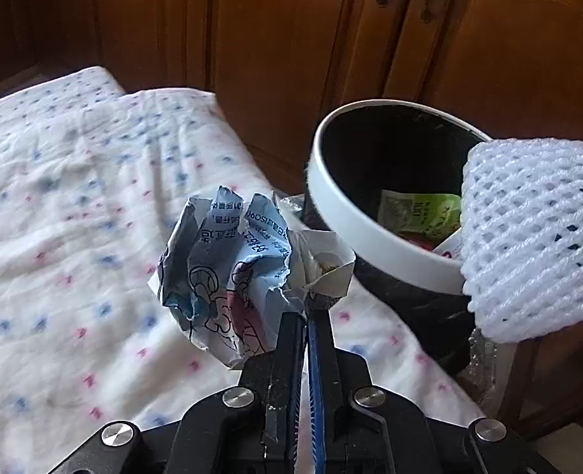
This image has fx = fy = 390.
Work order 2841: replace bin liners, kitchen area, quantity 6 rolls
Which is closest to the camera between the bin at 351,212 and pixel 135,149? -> bin at 351,212
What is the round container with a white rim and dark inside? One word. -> bin
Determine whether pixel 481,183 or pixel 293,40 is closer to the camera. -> pixel 481,183
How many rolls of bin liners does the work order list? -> The work order lists 6 rolls of bin liners.
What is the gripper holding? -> a crumpled printed wrapper
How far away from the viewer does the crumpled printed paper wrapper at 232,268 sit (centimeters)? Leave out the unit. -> 11.3
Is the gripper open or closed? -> nearly closed
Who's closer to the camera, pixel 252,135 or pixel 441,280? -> pixel 441,280
